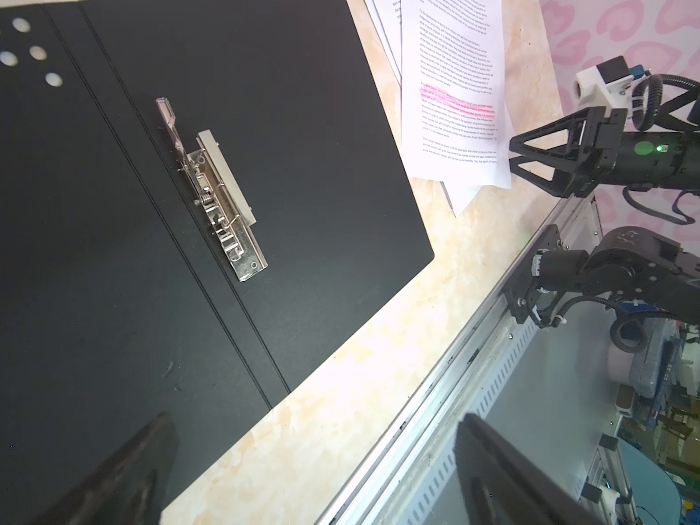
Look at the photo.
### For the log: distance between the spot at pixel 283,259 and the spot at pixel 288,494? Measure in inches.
The spot at pixel 288,494 lies at a distance from the spot at pixel 283,259 of about 7.8 inches.

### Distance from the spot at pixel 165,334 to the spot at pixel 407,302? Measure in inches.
Measured in 3D, the distance from the spot at pixel 407,302 to the spot at pixel 165,334 is 10.0 inches.

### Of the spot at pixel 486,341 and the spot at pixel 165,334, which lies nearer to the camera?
Between the spot at pixel 165,334 and the spot at pixel 486,341, the nearer to the camera turns out to be the spot at pixel 165,334.

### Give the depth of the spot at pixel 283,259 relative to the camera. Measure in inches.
The distance from the camera to the spot at pixel 283,259 is 10.1 inches.

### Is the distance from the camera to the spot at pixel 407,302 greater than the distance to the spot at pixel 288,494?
yes

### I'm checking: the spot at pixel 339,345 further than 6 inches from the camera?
yes

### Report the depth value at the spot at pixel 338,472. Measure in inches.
The estimated depth of the spot at pixel 338,472 from the camera is 11.6 inches.

